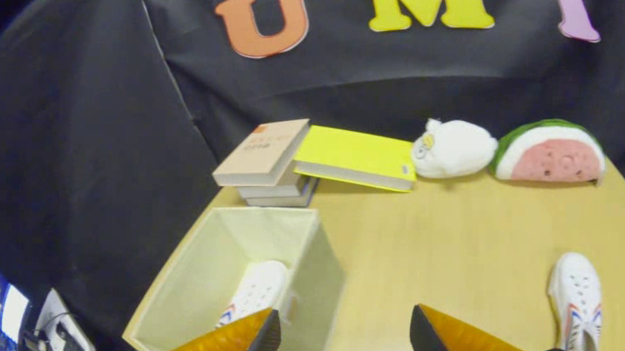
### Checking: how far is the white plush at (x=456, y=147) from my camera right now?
51.9 centimetres

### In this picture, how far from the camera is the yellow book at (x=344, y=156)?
56.8 centimetres

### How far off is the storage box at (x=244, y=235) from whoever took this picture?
41.6 centimetres

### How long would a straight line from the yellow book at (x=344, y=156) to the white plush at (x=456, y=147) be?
23.9 centimetres

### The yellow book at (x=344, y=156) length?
25.4 centimetres

